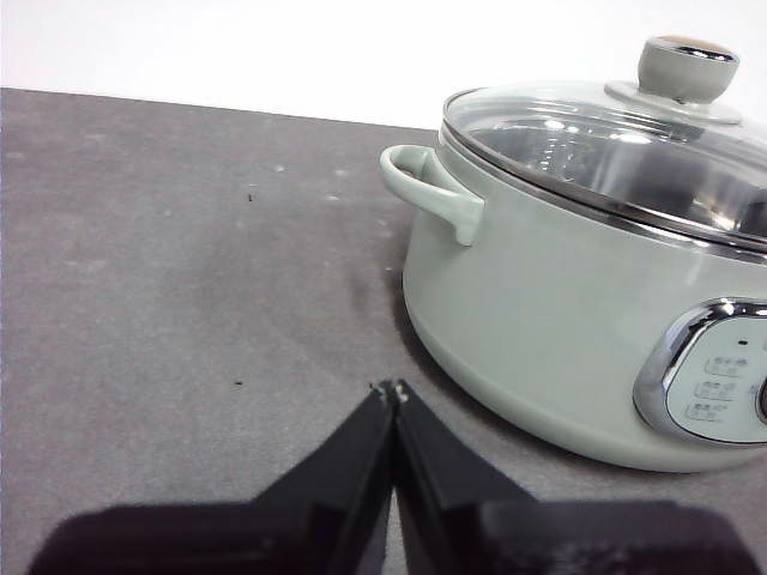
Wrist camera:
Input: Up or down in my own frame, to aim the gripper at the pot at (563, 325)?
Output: down
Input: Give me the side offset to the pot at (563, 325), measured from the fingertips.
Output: right: 75mm
